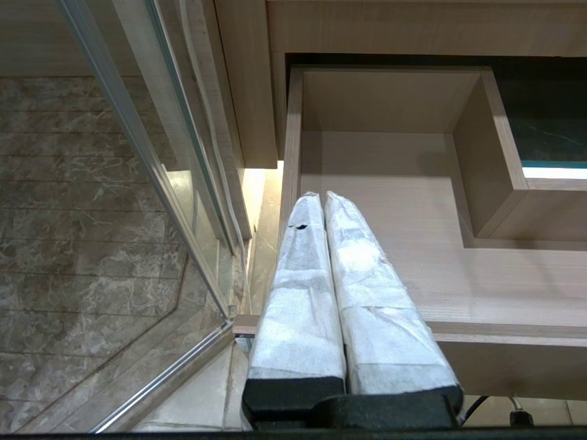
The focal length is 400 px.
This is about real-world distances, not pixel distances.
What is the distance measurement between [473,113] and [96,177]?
2.660 feet

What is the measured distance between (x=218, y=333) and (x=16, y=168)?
27.06 inches

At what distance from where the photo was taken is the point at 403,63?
0.572 m

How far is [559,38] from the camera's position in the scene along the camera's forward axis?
0.482 meters

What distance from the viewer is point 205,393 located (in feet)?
2.237

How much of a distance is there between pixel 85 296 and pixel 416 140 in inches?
26.09

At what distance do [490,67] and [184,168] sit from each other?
437 mm

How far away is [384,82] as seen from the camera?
1.868 ft

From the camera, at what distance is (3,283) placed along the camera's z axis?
0.776 metres

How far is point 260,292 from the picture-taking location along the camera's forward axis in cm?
76.5

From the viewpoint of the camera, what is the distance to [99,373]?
2.198 ft

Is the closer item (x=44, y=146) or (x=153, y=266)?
(x=153, y=266)

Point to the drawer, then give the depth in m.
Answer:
(384, 184), 0.602 m

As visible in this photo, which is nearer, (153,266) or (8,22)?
(153,266)

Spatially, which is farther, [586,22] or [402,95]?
[402,95]

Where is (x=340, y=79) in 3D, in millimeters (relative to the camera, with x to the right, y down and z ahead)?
(68, -200, 568)

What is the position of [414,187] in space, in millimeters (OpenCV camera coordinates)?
(182, -49, 598)

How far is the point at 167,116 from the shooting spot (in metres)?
0.390
